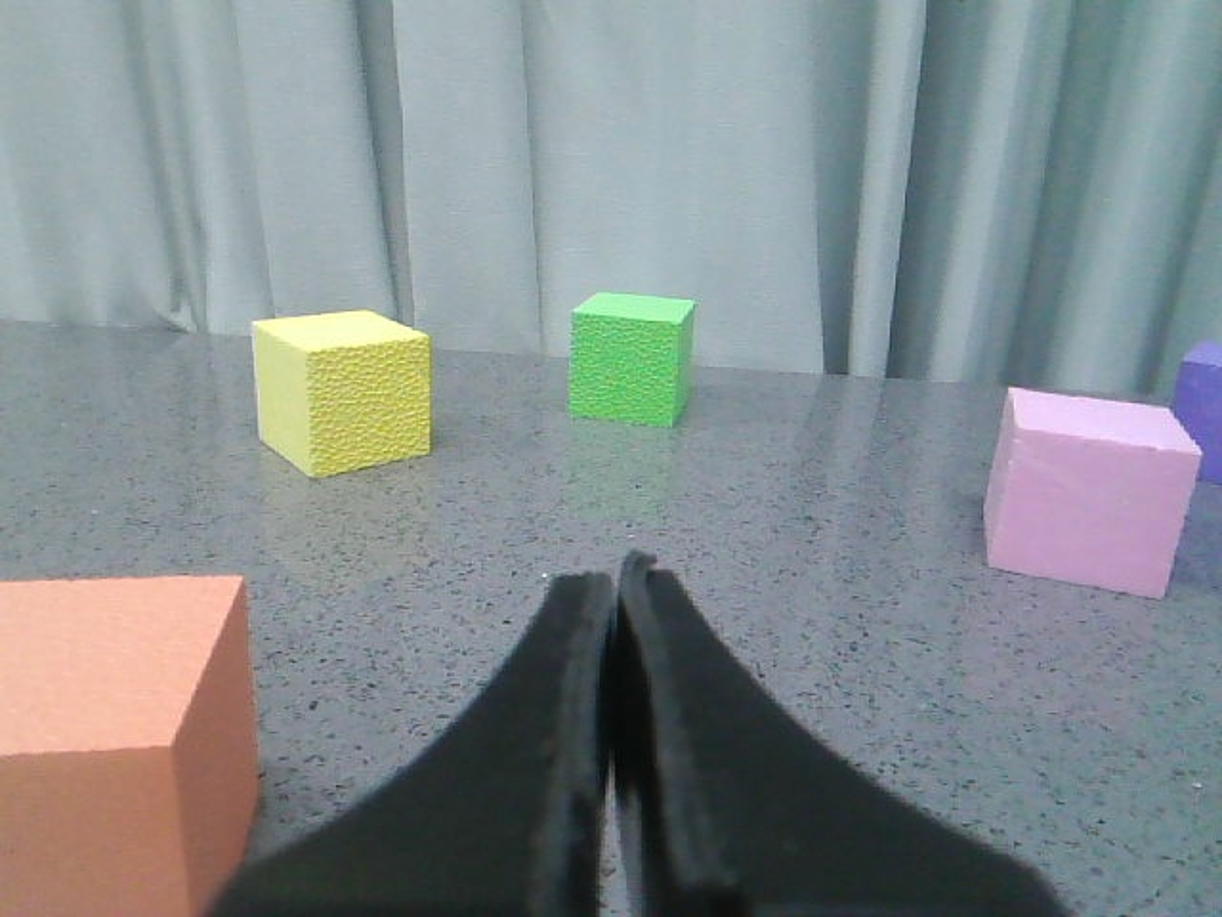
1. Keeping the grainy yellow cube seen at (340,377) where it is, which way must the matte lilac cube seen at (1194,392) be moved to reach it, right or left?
left
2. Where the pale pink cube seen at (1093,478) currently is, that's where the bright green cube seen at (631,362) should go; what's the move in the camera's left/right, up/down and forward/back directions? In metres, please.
0.168 right, 0.053 down, 0.158 back
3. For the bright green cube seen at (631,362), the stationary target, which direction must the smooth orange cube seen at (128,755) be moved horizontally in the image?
right
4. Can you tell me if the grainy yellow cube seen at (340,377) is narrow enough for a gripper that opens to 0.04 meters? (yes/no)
No
